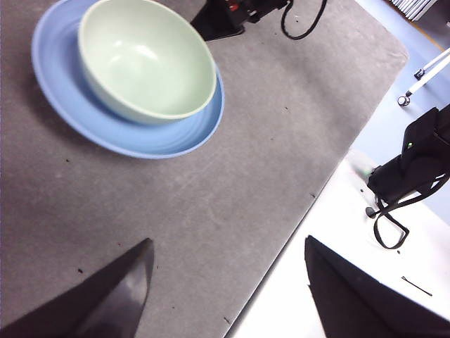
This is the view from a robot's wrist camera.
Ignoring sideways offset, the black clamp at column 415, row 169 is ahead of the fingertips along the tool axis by 31.9 centimetres.
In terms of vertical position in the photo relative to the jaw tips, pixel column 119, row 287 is further down.
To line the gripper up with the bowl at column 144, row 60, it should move 11.9 centimetres to the left and 5.7 centimetres up.
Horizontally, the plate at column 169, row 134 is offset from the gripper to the left.
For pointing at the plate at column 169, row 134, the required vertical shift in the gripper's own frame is down.
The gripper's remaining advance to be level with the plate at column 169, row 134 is 29.7 centimetres.
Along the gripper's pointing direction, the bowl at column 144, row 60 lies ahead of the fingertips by 36.2 centimetres.
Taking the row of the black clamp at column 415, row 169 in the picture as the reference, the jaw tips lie below it.
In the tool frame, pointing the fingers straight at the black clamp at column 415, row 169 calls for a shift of 25.9 centimetres to the right and 8.7 centimetres down.
